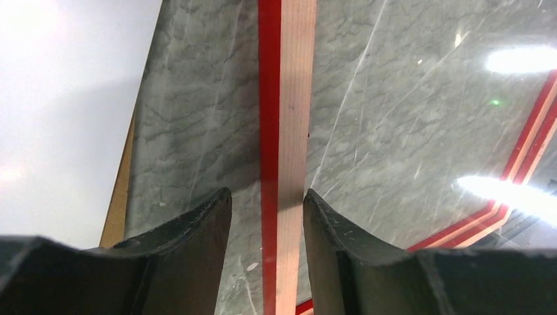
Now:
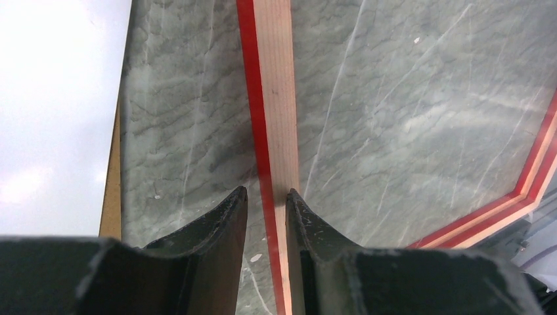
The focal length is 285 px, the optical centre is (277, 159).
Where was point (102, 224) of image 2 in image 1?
[105, 232]
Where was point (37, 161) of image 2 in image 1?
[42, 164]
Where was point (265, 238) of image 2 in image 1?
[261, 248]
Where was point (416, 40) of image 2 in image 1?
[420, 61]
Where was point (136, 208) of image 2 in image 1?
[140, 215]
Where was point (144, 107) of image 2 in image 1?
[158, 113]
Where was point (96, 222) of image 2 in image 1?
[99, 229]
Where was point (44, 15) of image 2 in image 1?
[68, 12]
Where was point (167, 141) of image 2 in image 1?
[178, 148]
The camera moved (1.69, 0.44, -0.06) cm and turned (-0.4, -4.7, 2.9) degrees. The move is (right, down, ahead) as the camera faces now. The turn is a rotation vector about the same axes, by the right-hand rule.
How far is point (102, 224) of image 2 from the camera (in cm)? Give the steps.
In image 1: (105, 232)
Lens distortion: small
Corrected for the turn = (105, 232) rotated by (0.4, 4.7, -2.9) degrees = (139, 234)
Parallax in x = 139 − 102 = 37 px
Pixels from centre = 139 − 277 = -138 px
Depth = (focal length × move right − pixels from centre × move ahead) / parallax = (285 × 1.69 − (-138) × (-0.06)) / 37 = (481.65 − 8.28) / 37 = 473.37 / 37 = 12.8 cm
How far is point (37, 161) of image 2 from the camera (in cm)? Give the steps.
In image 1: (42, 164)
Lens distortion: small
Corrected for the turn = (42, 164) rotated by (0.4, 4.7, -2.9) degrees = (79, 172)
Parallax in x = 79 − 37 = 42 px
Pixels from centre = 79 − 277 = -198 px
Depth = (focal length × move right − pixels from centre × move ahead) / parallax = (285 × 1.69 − (-198) × (-0.06)) / 42 = (481.65 − 11.88) / 42 = 469.77 / 42 = 11.2 cm
